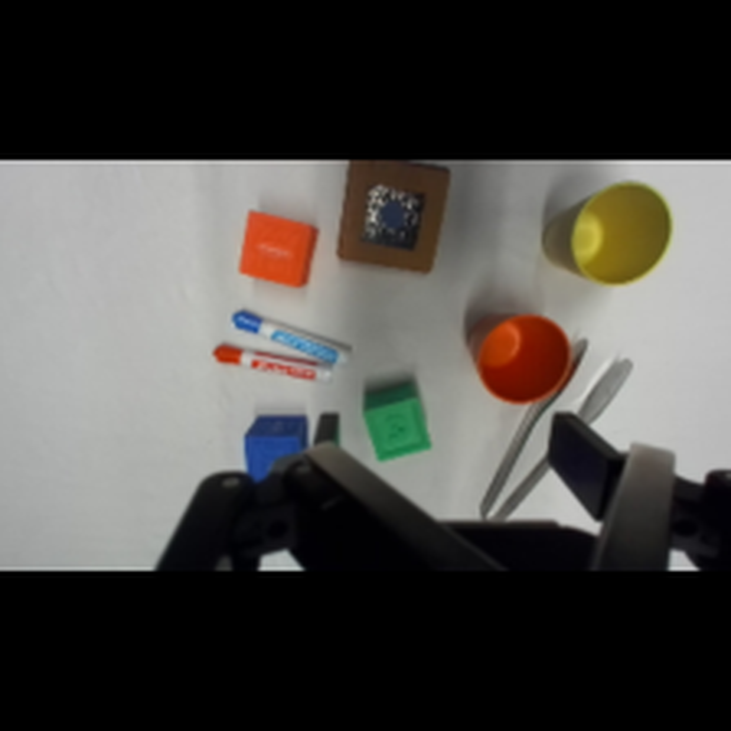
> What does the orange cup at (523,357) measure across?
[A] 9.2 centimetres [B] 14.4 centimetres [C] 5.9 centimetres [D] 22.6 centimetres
A
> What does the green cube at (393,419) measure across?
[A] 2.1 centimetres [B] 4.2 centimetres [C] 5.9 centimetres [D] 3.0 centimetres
C
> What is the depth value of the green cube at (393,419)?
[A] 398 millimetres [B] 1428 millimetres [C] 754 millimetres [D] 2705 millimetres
A
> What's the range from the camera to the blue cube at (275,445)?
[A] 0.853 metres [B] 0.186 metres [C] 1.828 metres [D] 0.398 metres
D
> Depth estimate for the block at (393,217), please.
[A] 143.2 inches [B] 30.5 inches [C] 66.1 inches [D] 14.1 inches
D
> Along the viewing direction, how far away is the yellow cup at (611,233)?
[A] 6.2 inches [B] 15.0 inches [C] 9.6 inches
B
